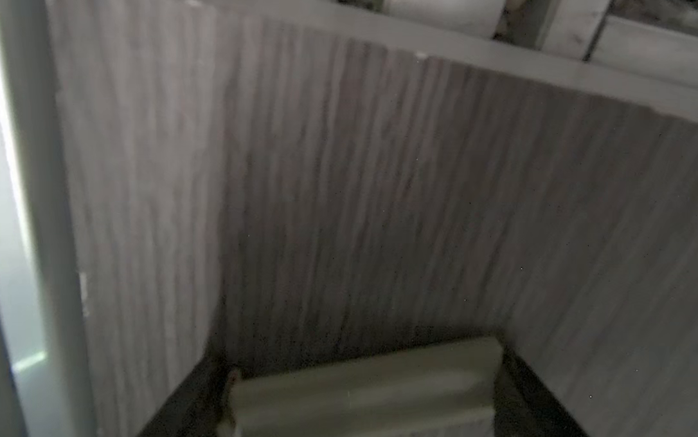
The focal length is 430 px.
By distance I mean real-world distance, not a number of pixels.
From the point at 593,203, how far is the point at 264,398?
70 mm

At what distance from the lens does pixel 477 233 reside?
7.9cm

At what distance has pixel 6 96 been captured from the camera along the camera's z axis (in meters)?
0.064

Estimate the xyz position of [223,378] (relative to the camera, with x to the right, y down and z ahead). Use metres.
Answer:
(-0.025, 0.029, 0.095)

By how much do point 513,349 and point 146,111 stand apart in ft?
0.277

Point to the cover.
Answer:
[365,391]

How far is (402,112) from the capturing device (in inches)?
2.57

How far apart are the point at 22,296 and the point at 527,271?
0.098 meters

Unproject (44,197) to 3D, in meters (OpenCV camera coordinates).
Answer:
(-0.053, -0.004, 0.076)

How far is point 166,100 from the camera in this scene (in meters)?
0.065

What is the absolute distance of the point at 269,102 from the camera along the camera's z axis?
65 mm

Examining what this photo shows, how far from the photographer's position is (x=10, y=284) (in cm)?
8.7

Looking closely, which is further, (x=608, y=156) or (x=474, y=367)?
(x=474, y=367)

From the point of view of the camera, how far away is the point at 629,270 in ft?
0.276

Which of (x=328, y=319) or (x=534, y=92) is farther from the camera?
(x=328, y=319)

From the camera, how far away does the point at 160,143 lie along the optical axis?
0.228 ft

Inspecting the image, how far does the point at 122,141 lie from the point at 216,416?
0.155 feet
